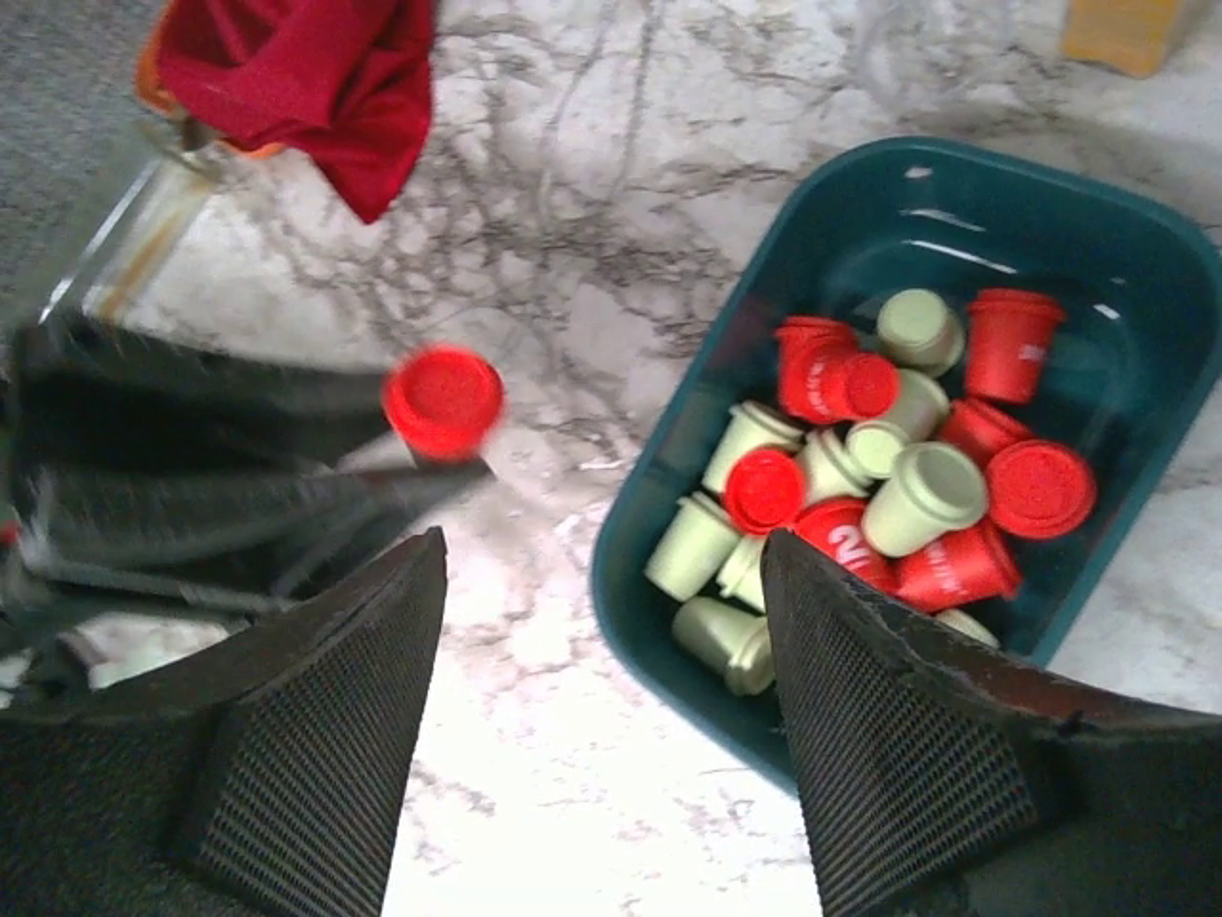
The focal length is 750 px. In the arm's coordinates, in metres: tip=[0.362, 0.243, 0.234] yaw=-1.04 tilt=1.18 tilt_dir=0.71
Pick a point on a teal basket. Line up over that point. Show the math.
Teal basket: pixel (948, 218)
Going straight down, the gripper lands at: (798, 615)
Offset right in the picture ≈ 0.082 m
Offset up in the picture ≈ 0.167 m
Picture right, in the arm's axes = (cos(yaw), sin(yaw)) = (cos(-1.04), sin(-1.04)) = (0.506, -0.862)
Picture up, in the arm's axes = (-sin(yaw), cos(yaw)) = (0.862, 0.506)
Move = offset right × picture right + offset up × picture up = 0.082 × (0.506, -0.862) + 0.167 × (0.862, 0.506) = (0.185, 0.014) m
Goal = tip + move = (0.362, 0.243) + (0.185, 0.014) = (0.547, 0.257) m
Length of the move = √(0.185² + 0.014²) = 0.186 m
Lined up already (within 0.02 m)? 0.186 ≥ 0.02, so no
